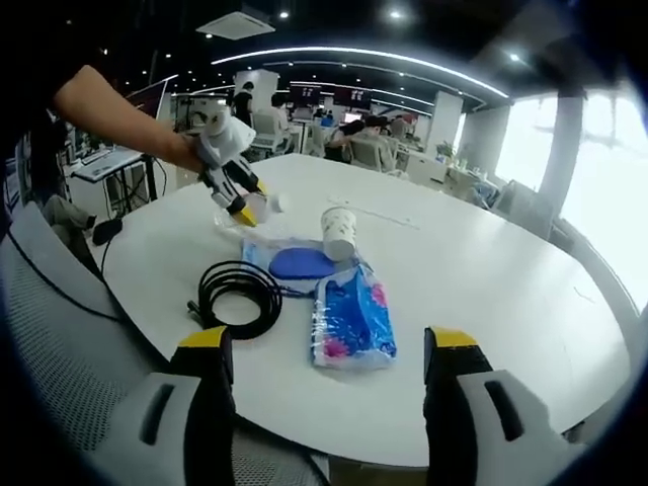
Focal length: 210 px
- How wide is the paper cup, for grasping purposes?
- It's about 58 mm across.
- What is the true length of the paper cup, not its size in pixels?
- About 102 mm.
- I want the one farther from the camera, the bottle or the tissue pack.
- The bottle is deeper.
